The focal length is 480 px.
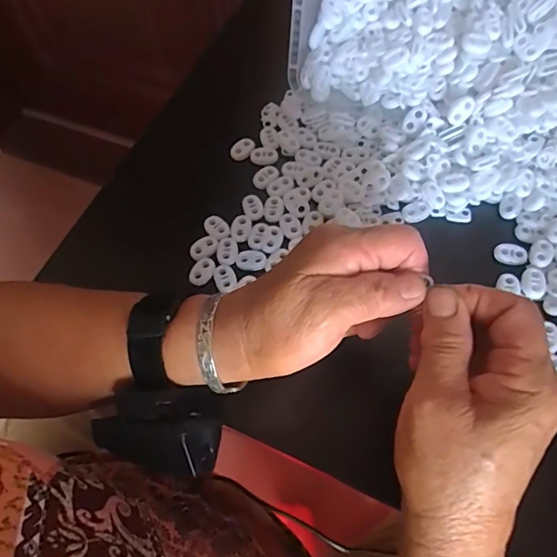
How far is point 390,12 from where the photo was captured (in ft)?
1.246

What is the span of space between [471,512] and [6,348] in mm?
254

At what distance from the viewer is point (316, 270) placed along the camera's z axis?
22.7 centimetres

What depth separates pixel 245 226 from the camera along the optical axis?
367 millimetres

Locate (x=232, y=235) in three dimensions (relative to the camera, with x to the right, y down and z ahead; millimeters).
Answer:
(-34, -32, 364)

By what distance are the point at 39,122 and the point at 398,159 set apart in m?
1.442

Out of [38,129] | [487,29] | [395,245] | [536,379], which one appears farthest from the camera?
[38,129]

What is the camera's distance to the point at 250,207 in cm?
37.5

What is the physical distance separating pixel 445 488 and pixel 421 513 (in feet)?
0.059

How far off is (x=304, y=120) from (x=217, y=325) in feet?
0.764

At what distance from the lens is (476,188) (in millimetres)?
361

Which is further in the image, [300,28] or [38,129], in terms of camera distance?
[38,129]

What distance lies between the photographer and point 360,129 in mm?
402

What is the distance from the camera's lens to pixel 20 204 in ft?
4.920

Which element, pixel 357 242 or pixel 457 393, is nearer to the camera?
pixel 457 393

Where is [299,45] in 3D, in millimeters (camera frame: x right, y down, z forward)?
(16, -183, 379)

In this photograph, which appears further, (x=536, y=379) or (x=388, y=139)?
(x=388, y=139)

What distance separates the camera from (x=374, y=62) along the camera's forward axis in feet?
1.258

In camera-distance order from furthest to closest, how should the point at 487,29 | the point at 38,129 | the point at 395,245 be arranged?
1. the point at 38,129
2. the point at 487,29
3. the point at 395,245

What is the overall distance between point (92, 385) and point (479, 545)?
20.8cm

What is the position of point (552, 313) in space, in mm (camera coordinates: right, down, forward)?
(185, 23, 324)

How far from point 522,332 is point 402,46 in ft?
0.842

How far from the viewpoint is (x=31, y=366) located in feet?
0.899
